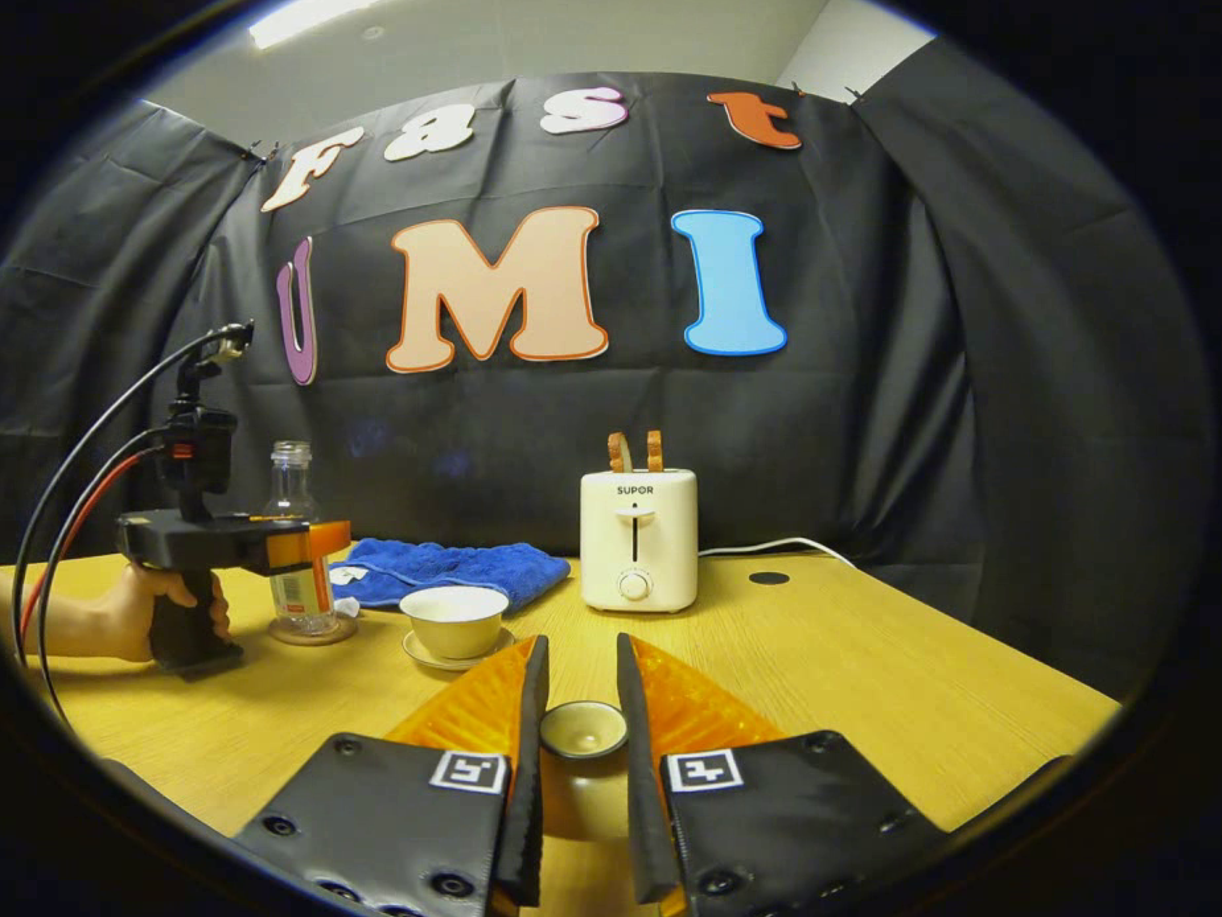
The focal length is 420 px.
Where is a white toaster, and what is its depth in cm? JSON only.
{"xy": [636, 504], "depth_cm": 41.9}
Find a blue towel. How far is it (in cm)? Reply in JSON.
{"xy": [407, 567], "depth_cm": 50.2}
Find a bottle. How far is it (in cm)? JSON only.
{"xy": [301, 609], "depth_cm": 29.8}
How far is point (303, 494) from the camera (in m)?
0.32
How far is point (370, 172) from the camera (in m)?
0.66
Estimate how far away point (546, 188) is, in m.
0.63
